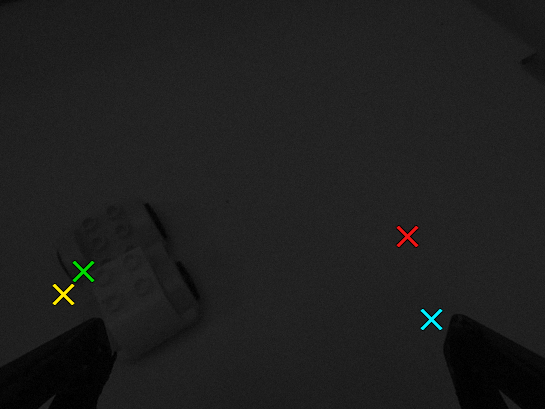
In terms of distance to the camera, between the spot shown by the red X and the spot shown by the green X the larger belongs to the spot shown by the red X.
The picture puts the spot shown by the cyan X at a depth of 213 millimeters.
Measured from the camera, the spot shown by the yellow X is 219 millimeters away.
